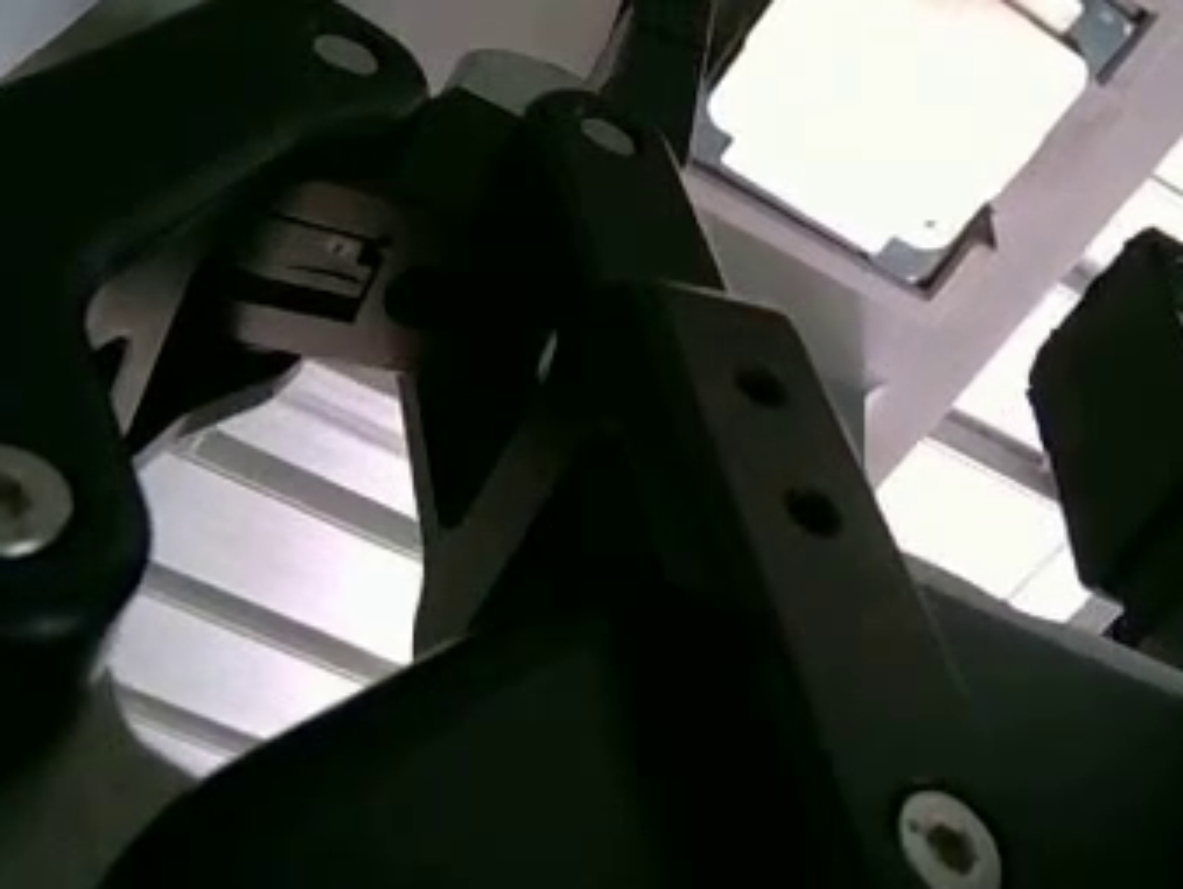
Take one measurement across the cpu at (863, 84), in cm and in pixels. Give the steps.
Real size: about 4.3 cm
Edge pixels: (765, 16), (1006, 184)
Apparent size = sqrt((1006 - 765)^2 + (184 - 16)^2) = 294 px
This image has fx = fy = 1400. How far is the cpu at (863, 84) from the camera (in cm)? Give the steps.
Distance = focal length * real size / apparent size = 1400 * 4.3 / 294 = 20.5 cm
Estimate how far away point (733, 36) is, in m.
0.205
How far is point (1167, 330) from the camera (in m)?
0.138
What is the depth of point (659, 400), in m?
0.084
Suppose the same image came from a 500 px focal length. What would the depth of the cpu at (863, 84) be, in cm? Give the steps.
Distance = focal length * real size / apparent size = 500 * 4.3 / 294 = 7.3 cm
